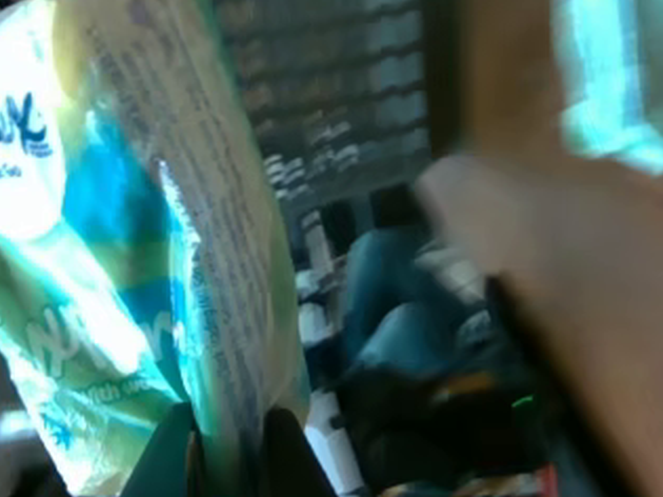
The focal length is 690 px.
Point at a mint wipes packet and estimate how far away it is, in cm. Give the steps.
Location: (66, 118)
Edge pixels: (17, 5), (242, 455)
Span in pixels = sqrt((242 - 17)^2 + (455 - 5)^2) = 503 px
True span ≈ 5.7 cm
Distance from the camera = focal length * true span / span in pixels = 690 * 5.7 / 503 = 7.8 cm
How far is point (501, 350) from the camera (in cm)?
53.2
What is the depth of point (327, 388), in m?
0.515
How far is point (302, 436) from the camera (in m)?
0.082
